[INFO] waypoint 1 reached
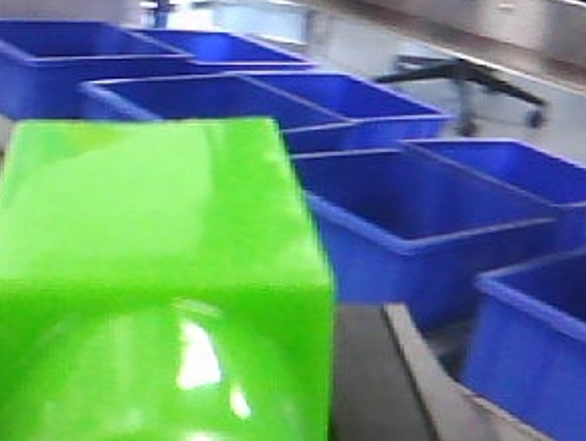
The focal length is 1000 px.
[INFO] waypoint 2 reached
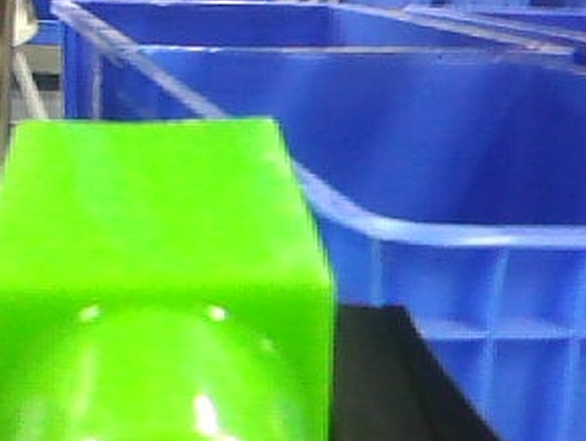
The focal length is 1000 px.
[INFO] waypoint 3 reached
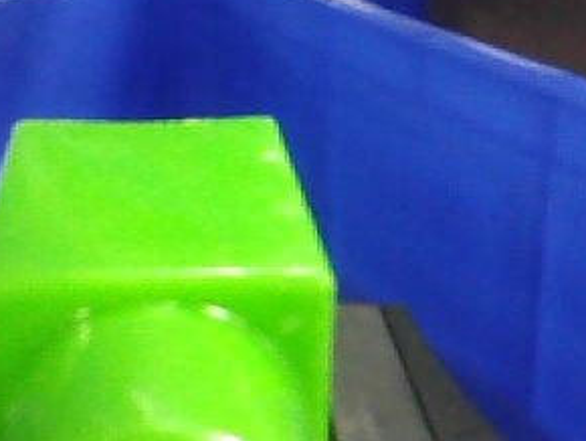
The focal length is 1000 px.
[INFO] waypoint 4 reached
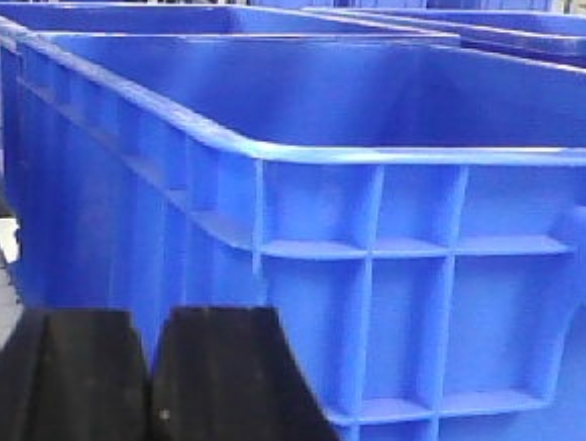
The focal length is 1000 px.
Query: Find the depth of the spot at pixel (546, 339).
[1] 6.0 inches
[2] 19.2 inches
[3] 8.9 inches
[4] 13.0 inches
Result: 4
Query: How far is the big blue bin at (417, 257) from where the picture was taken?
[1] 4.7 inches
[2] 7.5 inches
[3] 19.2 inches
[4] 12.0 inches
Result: 4
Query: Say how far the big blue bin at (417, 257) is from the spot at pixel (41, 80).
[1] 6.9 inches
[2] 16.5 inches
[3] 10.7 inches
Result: 3
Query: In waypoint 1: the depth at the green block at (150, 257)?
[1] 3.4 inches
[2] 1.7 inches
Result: 1
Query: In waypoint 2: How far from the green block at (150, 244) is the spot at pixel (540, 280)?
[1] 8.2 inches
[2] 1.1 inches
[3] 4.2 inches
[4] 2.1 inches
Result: 1
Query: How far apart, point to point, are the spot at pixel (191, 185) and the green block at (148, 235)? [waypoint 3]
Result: 0.5 inches
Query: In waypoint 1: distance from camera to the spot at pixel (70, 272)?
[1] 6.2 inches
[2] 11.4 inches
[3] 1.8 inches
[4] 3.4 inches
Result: 4
